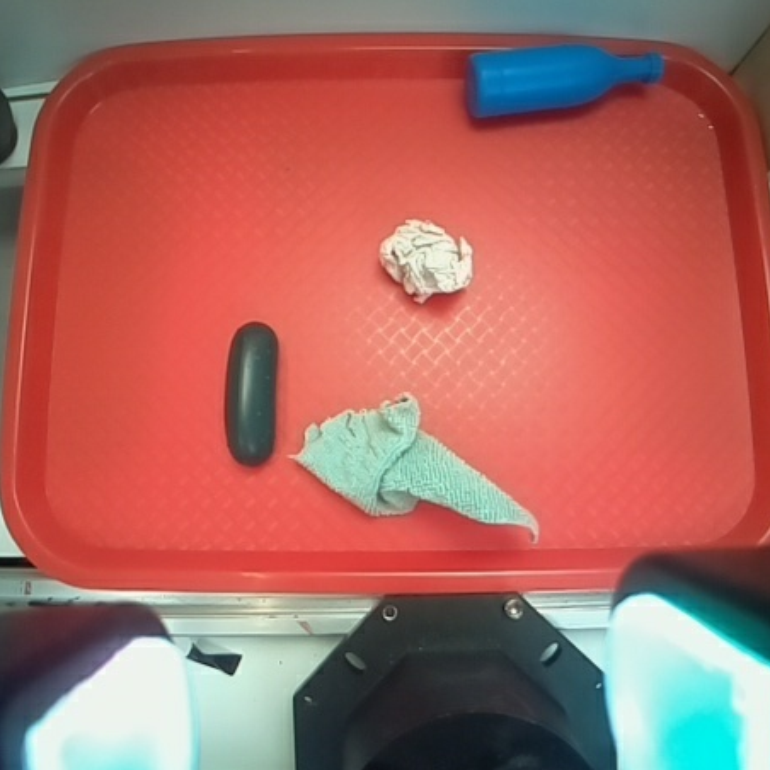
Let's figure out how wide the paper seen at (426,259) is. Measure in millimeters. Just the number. 47
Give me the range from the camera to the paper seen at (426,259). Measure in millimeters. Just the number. 286
